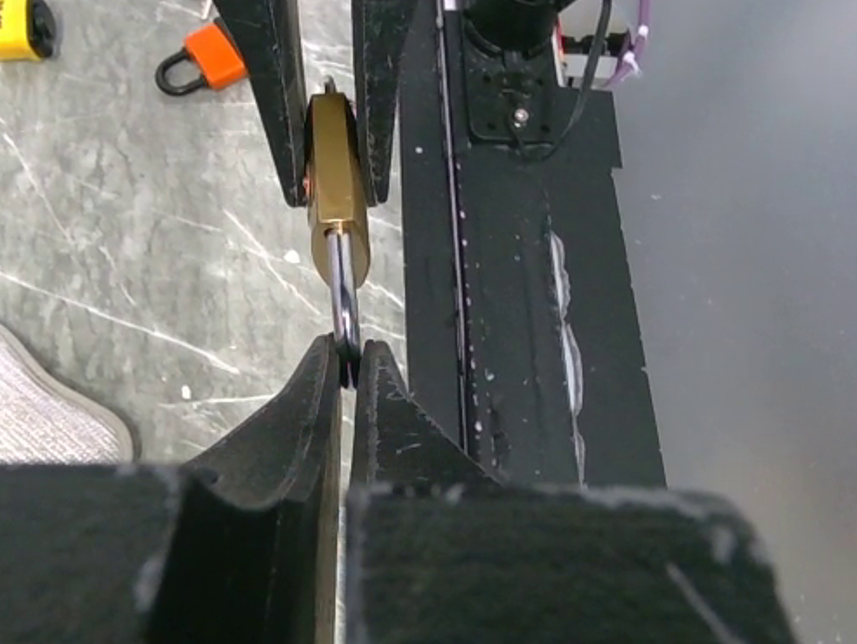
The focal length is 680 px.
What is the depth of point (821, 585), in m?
0.405
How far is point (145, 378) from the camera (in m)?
0.404
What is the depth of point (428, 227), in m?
0.467
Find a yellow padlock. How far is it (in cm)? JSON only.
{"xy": [14, 21], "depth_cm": 44.5}
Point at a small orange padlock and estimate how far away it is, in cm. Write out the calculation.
Position in the image: (207, 47)
Edge pixels: (184, 42), (208, 87)
Size in the image = √((208 - 184)² + (87 - 42)²) = 51 px
Actual size ≈ 3.6 cm
Distance from the camera = focal length · actual size / size in the image = 680 · 3.6 / 51 = 48.0 cm
